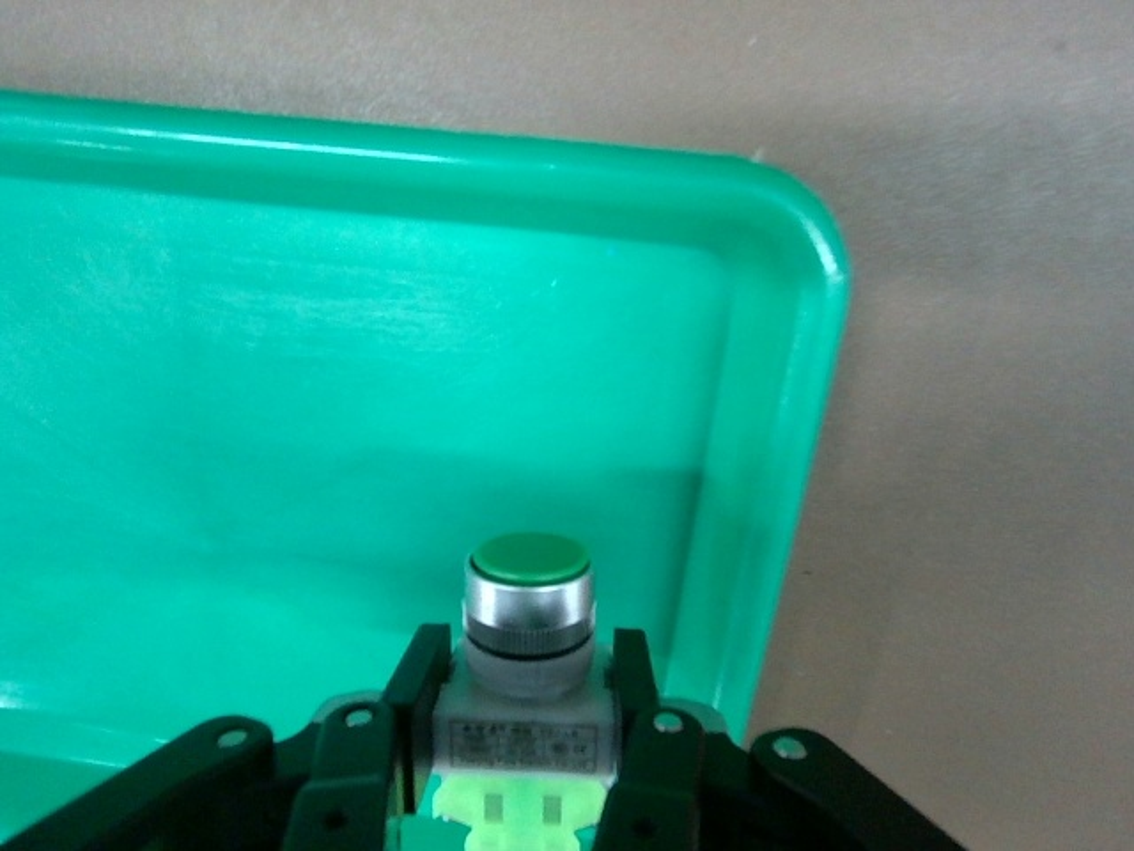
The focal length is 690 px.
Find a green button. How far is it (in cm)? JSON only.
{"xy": [528, 559], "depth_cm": 14.3}
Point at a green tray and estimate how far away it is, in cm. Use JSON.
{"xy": [316, 355], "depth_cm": 18.9}
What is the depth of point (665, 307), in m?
0.176
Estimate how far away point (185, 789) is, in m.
0.098
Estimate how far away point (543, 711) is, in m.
0.135
